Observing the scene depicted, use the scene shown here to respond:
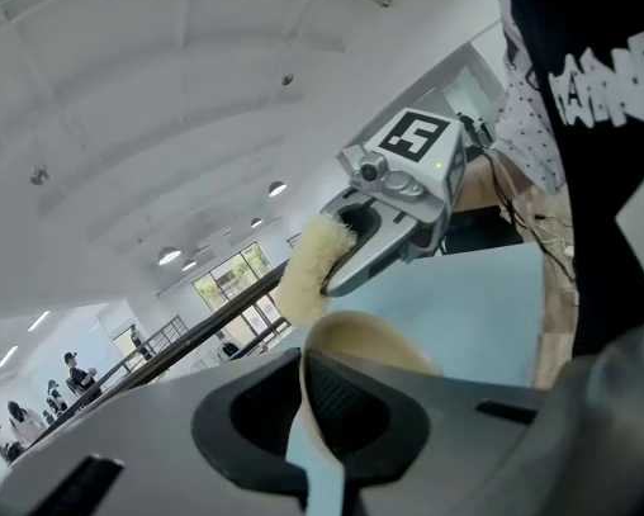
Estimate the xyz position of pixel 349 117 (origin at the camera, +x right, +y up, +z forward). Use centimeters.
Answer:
(69.1, 322.8, 384.6)

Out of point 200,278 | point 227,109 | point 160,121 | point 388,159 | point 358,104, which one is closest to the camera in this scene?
point 388,159

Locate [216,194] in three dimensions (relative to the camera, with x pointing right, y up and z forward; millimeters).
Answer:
(-3178, 1945, 5133)

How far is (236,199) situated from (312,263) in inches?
276.11

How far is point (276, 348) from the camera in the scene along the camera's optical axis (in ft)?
2.660

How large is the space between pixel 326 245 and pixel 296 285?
0.141ft

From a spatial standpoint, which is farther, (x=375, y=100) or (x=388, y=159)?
(x=375, y=100)

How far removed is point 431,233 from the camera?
0.581 ft

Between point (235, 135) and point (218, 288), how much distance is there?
5.121m

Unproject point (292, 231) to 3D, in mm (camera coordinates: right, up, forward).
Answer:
(-1251, 1132, 7988)

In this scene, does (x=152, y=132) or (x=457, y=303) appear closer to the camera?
(x=457, y=303)

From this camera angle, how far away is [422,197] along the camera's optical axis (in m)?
0.161

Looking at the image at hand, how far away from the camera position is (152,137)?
85.50 inches

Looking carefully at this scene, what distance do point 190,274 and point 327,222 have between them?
752.6cm

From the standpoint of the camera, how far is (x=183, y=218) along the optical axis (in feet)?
16.231

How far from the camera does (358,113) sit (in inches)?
144.78

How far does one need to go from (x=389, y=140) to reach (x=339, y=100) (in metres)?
4.900

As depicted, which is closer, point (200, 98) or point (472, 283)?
point (472, 283)

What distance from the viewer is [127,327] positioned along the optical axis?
138.61 inches

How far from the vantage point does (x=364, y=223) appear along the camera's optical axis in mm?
204

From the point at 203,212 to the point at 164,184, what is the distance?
2.213 m

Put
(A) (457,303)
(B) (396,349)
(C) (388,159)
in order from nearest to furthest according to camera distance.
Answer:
(B) (396,349) → (C) (388,159) → (A) (457,303)

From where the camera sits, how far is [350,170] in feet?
16.375
